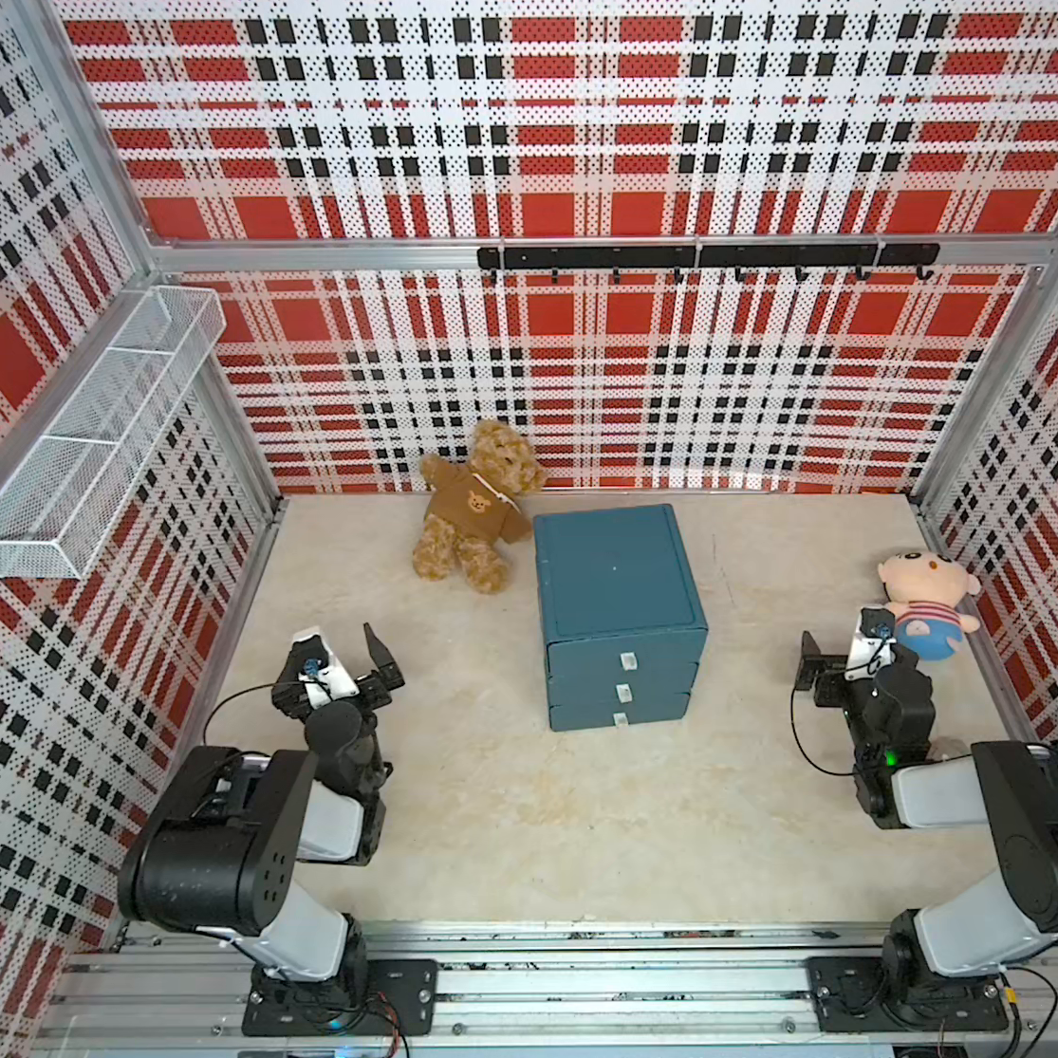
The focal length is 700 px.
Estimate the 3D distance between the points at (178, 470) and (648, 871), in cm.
85.6
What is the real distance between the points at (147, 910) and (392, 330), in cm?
81.8
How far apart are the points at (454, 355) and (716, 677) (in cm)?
62.6
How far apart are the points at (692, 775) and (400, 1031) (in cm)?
43.8
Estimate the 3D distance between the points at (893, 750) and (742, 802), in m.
0.232
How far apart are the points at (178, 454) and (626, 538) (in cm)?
67.3
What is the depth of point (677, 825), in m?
0.871
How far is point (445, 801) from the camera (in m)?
0.887
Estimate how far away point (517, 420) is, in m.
1.183
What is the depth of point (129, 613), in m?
0.902
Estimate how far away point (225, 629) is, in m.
1.121
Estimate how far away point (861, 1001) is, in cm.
73.9
